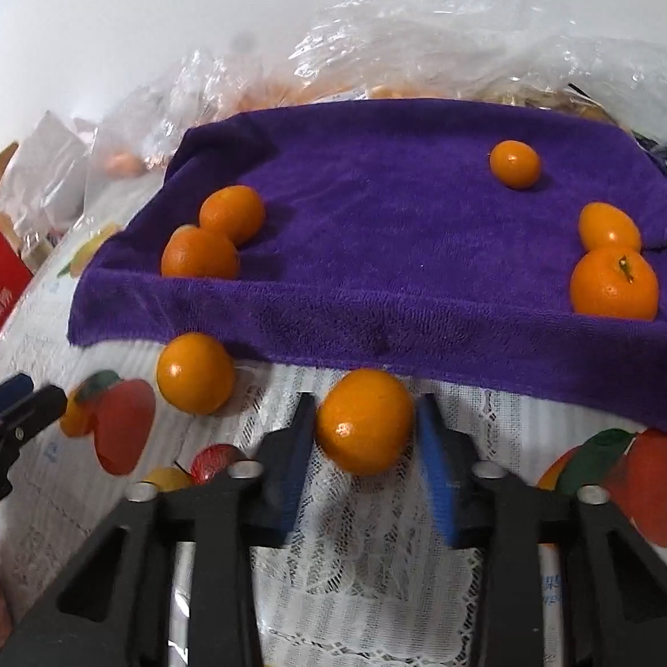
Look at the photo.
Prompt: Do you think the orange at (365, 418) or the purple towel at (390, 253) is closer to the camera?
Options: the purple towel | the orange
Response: the orange

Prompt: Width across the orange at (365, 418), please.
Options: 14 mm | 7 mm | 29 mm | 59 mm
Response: 29 mm

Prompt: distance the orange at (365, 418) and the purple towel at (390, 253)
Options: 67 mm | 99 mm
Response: 99 mm

